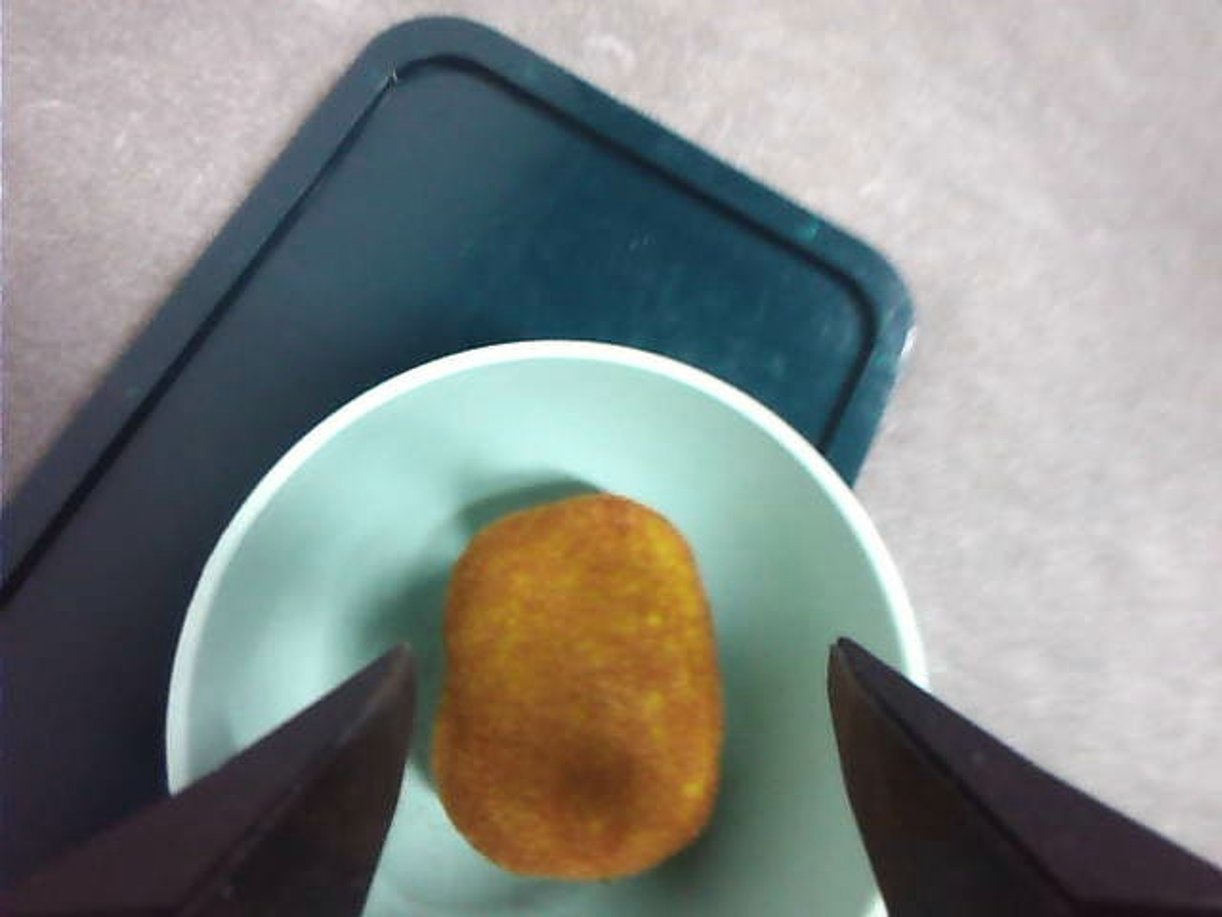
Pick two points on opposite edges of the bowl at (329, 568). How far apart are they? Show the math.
Real size: about 12.0 cm
Edge pixels: (184, 629), (913, 629)
Size in the image = 913 - 184 = 729 px
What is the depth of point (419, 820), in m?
0.182
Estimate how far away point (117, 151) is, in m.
0.215
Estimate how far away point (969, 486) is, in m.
0.233
